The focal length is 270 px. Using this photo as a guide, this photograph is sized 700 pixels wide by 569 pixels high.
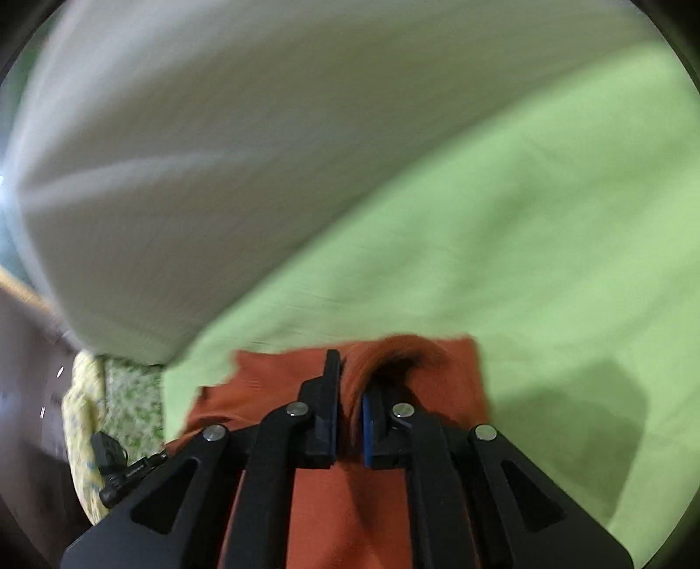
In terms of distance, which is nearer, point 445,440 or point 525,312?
point 445,440

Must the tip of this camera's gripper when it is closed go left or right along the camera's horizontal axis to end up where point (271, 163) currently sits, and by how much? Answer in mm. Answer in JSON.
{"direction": "left", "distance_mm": 49}

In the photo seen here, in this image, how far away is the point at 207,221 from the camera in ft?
0.609

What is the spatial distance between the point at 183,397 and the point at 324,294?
0.384 meters

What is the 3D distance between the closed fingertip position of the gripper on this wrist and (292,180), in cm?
12.1

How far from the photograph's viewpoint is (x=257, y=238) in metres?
0.209

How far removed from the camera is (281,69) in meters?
0.097

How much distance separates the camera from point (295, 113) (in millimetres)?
121

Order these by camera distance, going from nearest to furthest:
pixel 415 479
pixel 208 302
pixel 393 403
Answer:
pixel 415 479
pixel 393 403
pixel 208 302

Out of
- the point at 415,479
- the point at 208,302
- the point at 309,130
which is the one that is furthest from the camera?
the point at 208,302

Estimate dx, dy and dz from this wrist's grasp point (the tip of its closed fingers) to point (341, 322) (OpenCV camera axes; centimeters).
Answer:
(-0.6, -1.7, 4.3)

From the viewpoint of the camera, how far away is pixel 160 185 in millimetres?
148

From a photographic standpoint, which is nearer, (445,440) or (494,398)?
(445,440)

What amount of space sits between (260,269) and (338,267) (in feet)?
0.319

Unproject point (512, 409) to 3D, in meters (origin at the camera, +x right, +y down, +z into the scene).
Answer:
(0.071, 0.051, 0.093)

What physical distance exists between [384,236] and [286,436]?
125 millimetres

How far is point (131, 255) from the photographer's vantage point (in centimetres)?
20.8

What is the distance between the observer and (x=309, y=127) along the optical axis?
130 mm

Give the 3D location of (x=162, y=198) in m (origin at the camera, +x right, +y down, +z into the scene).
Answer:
(-0.141, -0.071, 0.158)

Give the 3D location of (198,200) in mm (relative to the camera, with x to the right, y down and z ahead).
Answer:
(-109, -67, 166)

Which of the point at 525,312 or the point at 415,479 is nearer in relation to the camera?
the point at 415,479

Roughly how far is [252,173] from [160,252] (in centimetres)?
13.6

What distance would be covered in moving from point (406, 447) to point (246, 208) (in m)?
0.180

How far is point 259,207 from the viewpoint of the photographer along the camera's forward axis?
7.12 inches

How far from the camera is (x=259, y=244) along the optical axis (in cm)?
21.4

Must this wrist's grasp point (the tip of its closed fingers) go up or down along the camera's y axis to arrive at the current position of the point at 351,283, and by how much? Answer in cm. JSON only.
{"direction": "up", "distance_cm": 4.2}

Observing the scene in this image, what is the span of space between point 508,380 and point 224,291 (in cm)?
27.4
